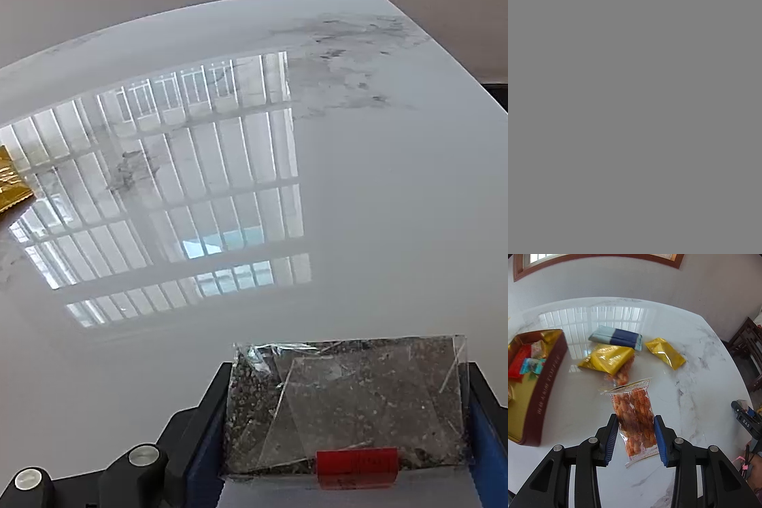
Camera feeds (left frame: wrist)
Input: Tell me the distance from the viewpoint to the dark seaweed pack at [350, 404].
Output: Somewhere near 0.090 m.
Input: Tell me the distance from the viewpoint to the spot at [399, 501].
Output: Somewhere near 0.093 m.
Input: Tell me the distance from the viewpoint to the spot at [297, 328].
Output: Somewhere near 0.136 m.
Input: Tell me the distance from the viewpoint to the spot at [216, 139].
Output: Somewhere near 0.225 m.
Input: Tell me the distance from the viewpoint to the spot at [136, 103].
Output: Somewhere near 0.280 m.
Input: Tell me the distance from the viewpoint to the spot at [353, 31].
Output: Somewhere near 0.319 m.
